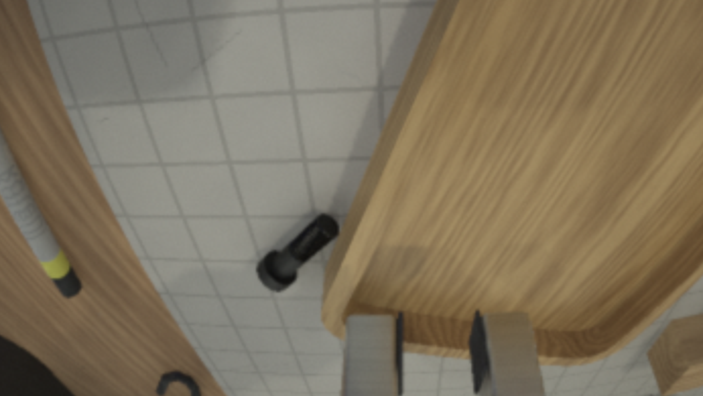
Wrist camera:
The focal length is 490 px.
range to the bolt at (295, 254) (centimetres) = 14.1
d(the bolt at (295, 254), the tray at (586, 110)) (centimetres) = 8.9
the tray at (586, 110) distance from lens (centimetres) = 11.0
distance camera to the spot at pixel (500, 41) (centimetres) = 9.9
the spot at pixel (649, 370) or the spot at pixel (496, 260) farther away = spot at pixel (649, 370)
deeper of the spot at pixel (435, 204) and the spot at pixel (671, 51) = spot at pixel (435, 204)
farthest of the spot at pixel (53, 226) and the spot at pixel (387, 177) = spot at pixel (53, 226)
